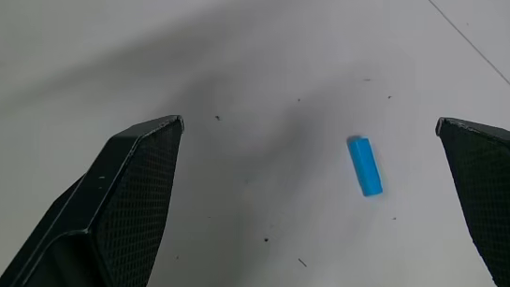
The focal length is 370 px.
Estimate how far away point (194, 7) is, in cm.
23.1
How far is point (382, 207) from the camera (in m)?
0.198
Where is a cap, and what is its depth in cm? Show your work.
Location: (365, 165)
Edges: (353, 169), (376, 162)
Apparent size = sqrt((376 - 353)^2 + (169 - 162)^2) = 24 px
True size: about 1.3 cm
Distance from the camera = focal length * true size / apparent size = 370 * 1.3 / 24 = 20.0 cm
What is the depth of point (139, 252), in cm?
7.1
